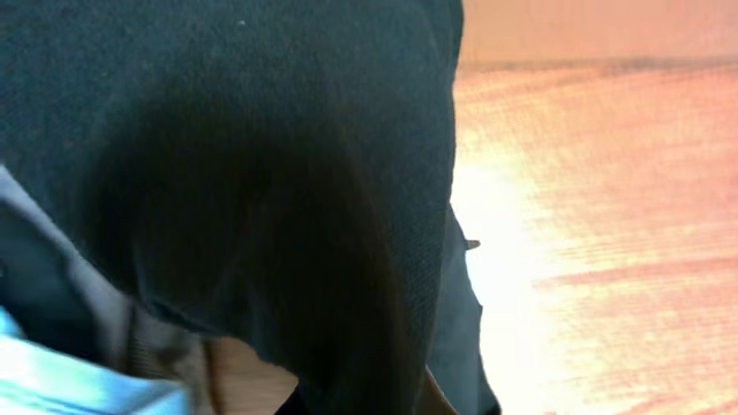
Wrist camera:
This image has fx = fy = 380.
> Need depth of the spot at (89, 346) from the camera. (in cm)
The depth is 17.7 centimetres.
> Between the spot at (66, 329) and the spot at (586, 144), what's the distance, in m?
The distance is about 0.351 metres.
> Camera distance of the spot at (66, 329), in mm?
It's about 177 millimetres away.
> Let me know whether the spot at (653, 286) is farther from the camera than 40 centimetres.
no
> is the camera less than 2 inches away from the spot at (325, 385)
no
